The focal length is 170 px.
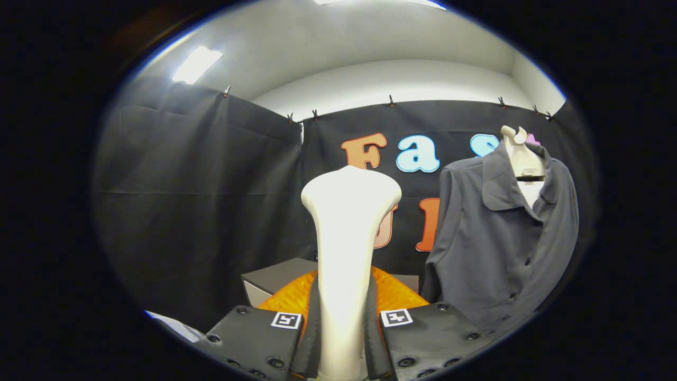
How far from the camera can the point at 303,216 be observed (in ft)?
3.664

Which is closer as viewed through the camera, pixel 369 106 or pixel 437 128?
pixel 437 128

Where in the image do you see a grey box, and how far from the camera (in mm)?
[275, 278], 497 mm

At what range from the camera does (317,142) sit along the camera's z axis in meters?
1.167

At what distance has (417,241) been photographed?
82.3 cm

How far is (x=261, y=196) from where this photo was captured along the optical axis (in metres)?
0.844

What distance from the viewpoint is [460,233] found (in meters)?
0.256

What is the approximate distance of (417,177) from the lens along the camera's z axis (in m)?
0.868

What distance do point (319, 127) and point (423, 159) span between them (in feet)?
2.568

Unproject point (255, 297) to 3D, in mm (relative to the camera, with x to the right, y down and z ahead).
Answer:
(-279, 365, 407)

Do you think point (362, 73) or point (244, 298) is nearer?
point (244, 298)

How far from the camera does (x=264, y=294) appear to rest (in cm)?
39.3

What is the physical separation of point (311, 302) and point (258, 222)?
83.7 cm

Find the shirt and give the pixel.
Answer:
(503, 233)

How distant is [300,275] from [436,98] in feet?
4.385

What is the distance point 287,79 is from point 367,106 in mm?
1749

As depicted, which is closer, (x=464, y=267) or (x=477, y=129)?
(x=464, y=267)

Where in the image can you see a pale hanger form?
[521, 153]

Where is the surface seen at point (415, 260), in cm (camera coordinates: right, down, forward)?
(39.0, 38.8, 81.2)

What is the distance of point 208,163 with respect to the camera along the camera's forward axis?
57.1cm
